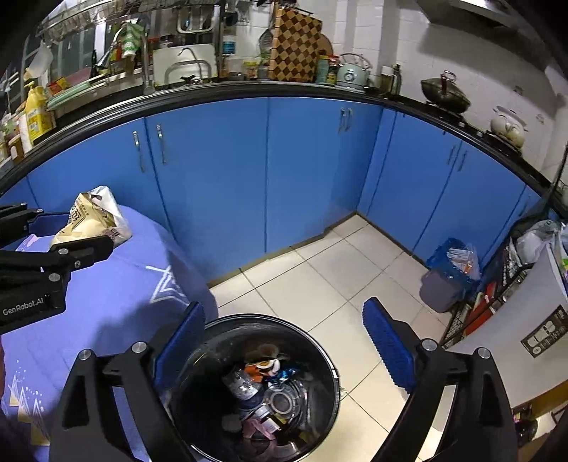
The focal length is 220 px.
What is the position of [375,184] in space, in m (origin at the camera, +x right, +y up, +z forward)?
(0.539, 0.335, 1.169)

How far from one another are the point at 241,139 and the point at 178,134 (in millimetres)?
201

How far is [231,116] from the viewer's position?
534 millimetres

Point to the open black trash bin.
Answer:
(313, 379)

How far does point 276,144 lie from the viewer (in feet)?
2.261

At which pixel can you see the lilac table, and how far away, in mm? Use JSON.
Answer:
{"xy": [106, 305], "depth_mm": 198}

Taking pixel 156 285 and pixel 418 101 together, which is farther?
pixel 418 101

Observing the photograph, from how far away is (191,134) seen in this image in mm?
497

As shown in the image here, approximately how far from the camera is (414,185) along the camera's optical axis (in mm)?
965

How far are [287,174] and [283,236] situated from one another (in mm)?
321

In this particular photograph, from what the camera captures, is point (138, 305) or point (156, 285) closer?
point (138, 305)

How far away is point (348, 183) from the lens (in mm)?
1109

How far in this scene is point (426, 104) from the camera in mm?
904

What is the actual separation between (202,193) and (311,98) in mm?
491

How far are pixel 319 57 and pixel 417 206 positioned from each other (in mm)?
1063

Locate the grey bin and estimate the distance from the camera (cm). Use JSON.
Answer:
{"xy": [446, 280], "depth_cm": 76.3}

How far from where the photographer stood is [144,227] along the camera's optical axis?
308mm

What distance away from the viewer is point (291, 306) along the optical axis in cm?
88.6

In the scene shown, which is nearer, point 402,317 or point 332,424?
point 332,424

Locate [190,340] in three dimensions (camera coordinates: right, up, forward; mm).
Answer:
(-45, -48, 92)

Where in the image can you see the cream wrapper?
[92,216]
